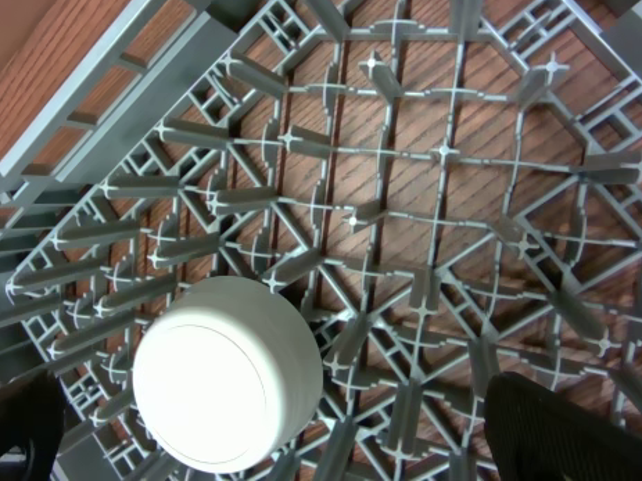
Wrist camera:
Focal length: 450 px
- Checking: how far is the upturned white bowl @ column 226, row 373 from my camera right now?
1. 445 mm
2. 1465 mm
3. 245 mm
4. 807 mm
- 3
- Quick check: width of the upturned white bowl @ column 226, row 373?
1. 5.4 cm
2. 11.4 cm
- 2
